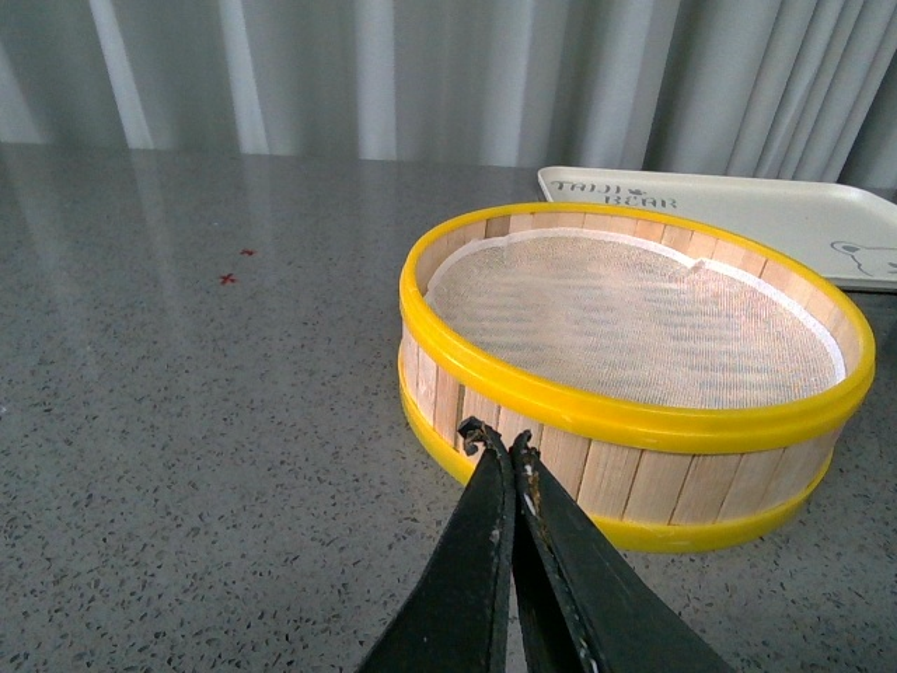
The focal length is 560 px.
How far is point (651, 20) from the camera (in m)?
0.581
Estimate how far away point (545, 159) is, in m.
0.694
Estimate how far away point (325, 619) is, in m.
0.186
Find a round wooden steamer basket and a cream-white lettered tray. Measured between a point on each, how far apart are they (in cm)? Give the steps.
Round wooden steamer basket: at (667, 477), depth ~ 19.6 cm
Cream-white lettered tray: at (836, 227), depth ~ 57.0 cm
Difference across the image ~ 36.3 cm
Depth difference = 57.0 - 19.6 = 37.4 cm
Distance = sqrt(difference across the image**2 + depth difference**2) = sqrt(36.3**2 + 37.4**2) = 52.1 cm
